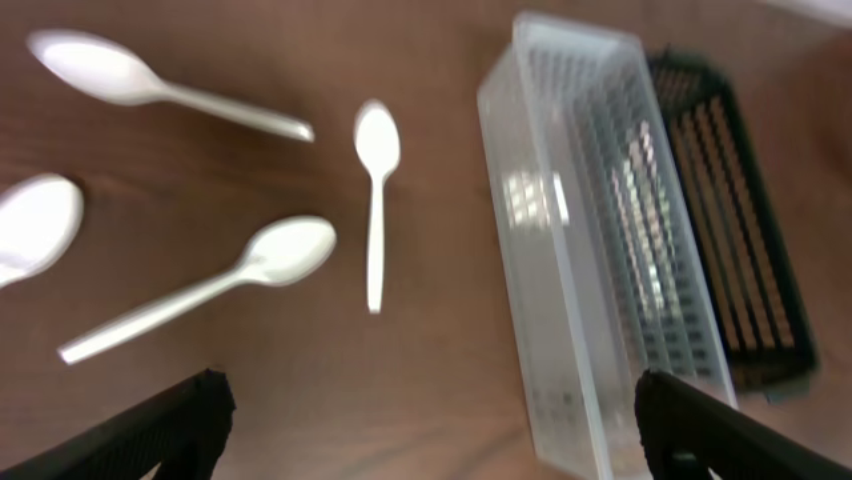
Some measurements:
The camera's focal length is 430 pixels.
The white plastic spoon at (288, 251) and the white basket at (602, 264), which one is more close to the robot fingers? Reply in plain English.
Of the white plastic spoon at (288, 251) and the white basket at (602, 264), the manipulator's fingertips sit nearer to the white plastic spoon.
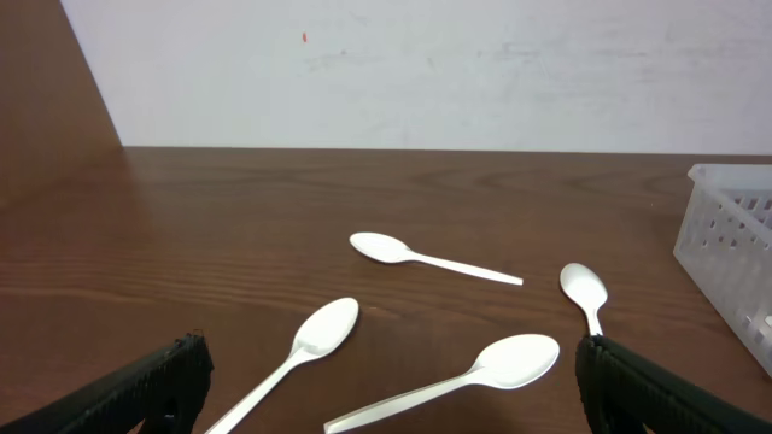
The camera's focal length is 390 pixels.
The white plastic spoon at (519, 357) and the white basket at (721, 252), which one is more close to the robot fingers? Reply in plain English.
Of the white plastic spoon at (519, 357) and the white basket at (721, 252), the manipulator's fingertips sit nearer to the white plastic spoon.
